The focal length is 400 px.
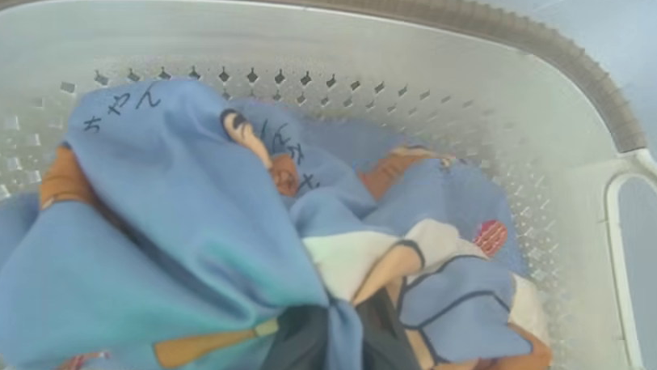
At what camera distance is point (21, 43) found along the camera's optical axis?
13.3 cm

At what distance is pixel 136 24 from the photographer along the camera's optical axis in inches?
5.51

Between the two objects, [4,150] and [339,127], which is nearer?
[4,150]

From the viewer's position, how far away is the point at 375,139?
0.716 feet

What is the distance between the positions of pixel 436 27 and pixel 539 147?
0.080 metres

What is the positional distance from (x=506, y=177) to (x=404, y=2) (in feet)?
0.367

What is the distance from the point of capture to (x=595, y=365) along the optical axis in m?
0.164

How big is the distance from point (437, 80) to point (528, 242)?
0.098m

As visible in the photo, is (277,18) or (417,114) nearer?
(277,18)

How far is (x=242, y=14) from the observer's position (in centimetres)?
14.5

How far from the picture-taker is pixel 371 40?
0.165 m

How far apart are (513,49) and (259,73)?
110mm

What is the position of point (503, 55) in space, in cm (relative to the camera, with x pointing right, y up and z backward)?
(7.7, 5.7, -17.1)

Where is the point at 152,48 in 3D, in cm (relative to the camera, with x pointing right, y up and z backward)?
(-6.5, 5.0, -15.2)

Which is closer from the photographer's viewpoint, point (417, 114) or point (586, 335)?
point (586, 335)

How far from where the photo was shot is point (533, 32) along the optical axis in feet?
0.527

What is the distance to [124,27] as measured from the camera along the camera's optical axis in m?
0.140
